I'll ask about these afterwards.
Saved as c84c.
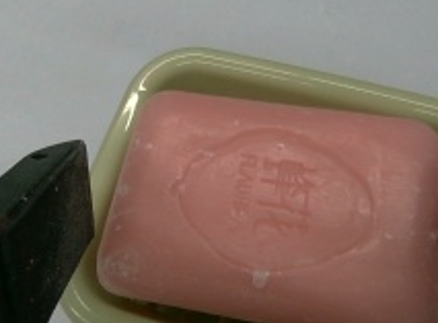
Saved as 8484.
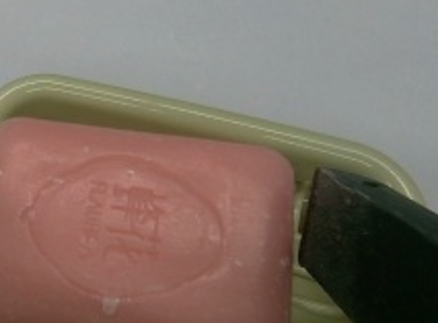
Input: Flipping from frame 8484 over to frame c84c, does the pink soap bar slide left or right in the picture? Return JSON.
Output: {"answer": "right"}
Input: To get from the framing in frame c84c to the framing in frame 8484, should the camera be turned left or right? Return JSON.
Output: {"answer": "right"}
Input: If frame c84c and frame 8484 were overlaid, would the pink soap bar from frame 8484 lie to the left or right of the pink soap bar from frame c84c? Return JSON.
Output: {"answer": "left"}
